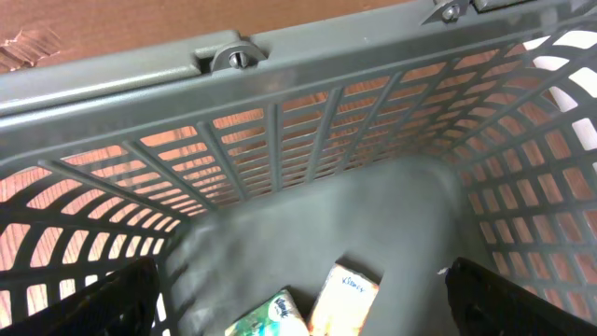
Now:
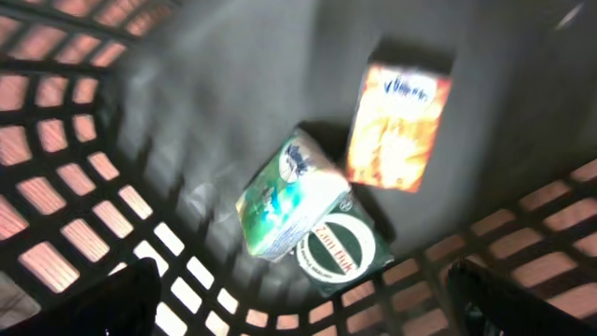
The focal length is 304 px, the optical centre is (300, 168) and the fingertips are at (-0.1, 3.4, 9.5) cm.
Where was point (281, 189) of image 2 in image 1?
[267, 324]
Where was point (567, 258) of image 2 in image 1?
out of view
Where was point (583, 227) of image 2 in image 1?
out of view
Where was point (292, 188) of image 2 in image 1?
[275, 325]
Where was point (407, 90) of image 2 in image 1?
[354, 284]
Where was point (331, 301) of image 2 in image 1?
out of view
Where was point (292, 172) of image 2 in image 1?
[277, 315]
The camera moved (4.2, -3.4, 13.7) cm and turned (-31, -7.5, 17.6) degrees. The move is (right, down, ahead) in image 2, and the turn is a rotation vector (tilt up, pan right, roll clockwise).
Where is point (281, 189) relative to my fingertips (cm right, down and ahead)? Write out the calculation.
Same point in image 1: (267, 324)
Lens distortion: small
Without the rotation = (267, 324) rotated by (31, 7.5, -17.6) degrees = (328, 146)
Parallax in x = 328 - 281 = 47 px
Pixels from centre = 328 - 300 = 28 px
Depth = (focal length * move right - pixels from centre * move ahead) / parallax = (304 * 4.2 - 28 * 13.7) / 47 = (1276.8 - 383.6) / 47 = 893.2 / 47 = 19.0 cm
Right of the camera = (x - centre x) * depth / focal length = (281 - 300) * 19.0 / 304 = -1.2 cm
Down from the camera = (y - centre y) * depth / focal length = (189 - 168) * 19.0 / 304 = 1.3 cm
Offset = (right, down, depth) - fingertips = (-1.2, 1.3, 19.0) - (-0.1, 3.4, 9.5) = (-1.1, -2.1, 9.5) cm
Would the fingertips close on that exact spot? no
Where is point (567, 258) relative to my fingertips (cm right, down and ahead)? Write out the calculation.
Same point in image 1: out of view, so can't triangulate
Depth ~ 16.4 cm
Right of the camera ~ 14.6 cm
Down from the camera ~ 4.9 cm
Offset = (right, down, depth) - fingertips = (14.6, 4.9, 16.4) - (-0.1, 3.4, 9.5) = (14.7, 1.5, 6.9) cm
Would the fingertips close on that exact spot? no
